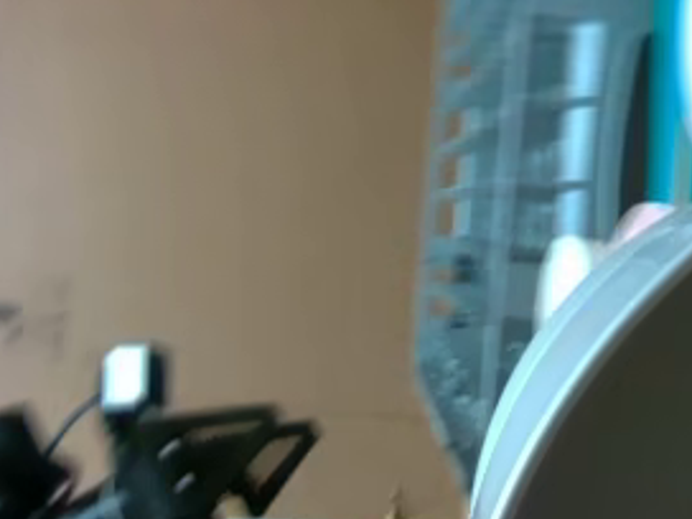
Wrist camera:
[request] Tell me how far into the scene pixel (387,357) sits, measured from the camera. In centimetres, please.
[reply] 107.6 centimetres, roughly.
[request] Say how far pixel (387,357) is from pixel (6,265). In centimetres, please.
[reply] I'd say 47.1 centimetres.
[request] I want to know how far pixel (69,227) is from pixel (64,128). In centimetres, please.
[reply] approx 12.0 centimetres
[request] Q: distance between pixel (248,329) and pixel (329,497) (centimetres)?
[reply] I'd say 24.2 centimetres.
[request] please estimate depth for pixel (248,329)
In centimetres, please.
[reply] The depth is 106.5 centimetres.
